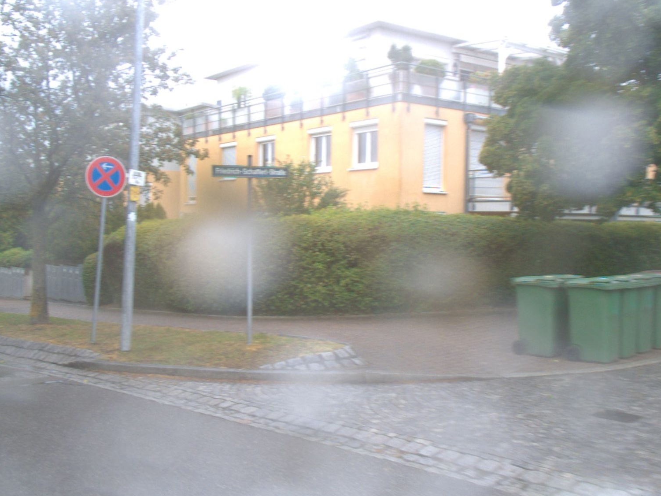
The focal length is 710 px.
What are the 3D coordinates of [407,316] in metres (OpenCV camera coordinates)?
(1.58, 1.33, 14.65)

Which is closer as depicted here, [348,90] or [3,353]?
[3,353]

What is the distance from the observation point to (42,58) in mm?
11458

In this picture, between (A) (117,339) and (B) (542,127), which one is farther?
(B) (542,127)

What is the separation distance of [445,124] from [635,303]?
1319cm

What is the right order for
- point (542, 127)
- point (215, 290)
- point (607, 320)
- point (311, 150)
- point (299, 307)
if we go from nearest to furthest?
point (607, 320)
point (542, 127)
point (299, 307)
point (215, 290)
point (311, 150)

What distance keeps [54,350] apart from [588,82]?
10.6 m

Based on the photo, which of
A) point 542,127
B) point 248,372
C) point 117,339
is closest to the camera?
point 248,372

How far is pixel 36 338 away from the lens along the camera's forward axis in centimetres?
1169

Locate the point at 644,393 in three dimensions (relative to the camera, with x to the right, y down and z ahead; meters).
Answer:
(3.26, 1.45, 7.52)

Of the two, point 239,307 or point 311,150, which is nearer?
point 239,307

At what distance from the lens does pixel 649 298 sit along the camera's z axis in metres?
10.3

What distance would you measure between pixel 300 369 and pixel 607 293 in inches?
166

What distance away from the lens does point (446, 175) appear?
73.9 feet

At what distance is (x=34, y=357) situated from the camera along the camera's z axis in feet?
35.2

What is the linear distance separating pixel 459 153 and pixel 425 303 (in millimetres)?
8817

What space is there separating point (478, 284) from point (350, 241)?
9.26ft

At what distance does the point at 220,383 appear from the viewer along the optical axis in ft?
26.7

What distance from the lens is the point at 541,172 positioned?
1239 cm

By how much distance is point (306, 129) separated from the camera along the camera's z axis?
25.1 m

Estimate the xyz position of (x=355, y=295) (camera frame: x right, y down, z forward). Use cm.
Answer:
(52, 96, 1527)

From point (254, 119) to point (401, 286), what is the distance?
15439 mm

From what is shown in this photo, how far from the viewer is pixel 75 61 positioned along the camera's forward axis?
462 inches
